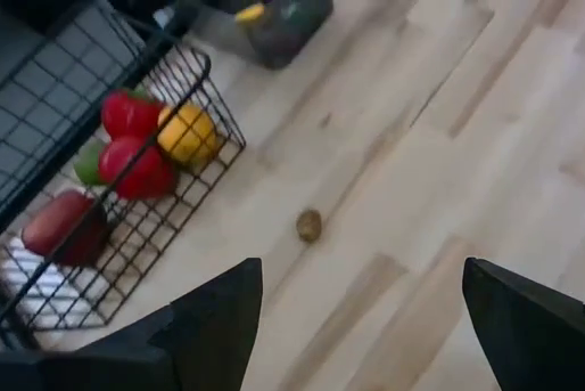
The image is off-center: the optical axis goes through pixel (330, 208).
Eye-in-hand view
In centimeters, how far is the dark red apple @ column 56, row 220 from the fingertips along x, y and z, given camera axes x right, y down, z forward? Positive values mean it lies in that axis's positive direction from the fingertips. -27.7, -0.8, 24.5
